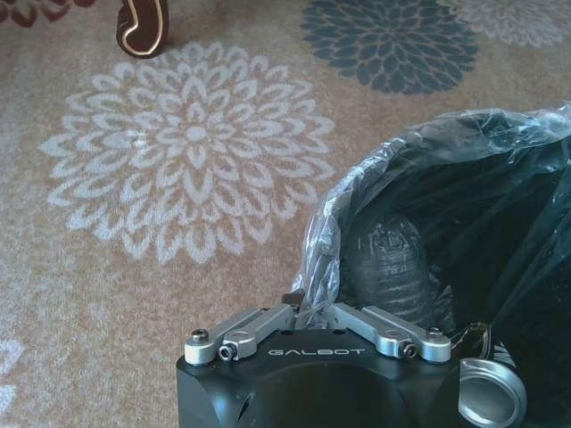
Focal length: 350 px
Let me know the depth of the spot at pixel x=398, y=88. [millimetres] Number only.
655
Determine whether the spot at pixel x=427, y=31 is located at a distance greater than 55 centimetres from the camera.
Yes
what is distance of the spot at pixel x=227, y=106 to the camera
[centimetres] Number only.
59.8
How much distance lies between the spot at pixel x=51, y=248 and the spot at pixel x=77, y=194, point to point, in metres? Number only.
0.083
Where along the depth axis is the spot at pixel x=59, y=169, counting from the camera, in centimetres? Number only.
51.3
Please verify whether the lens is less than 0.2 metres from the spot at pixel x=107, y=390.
No
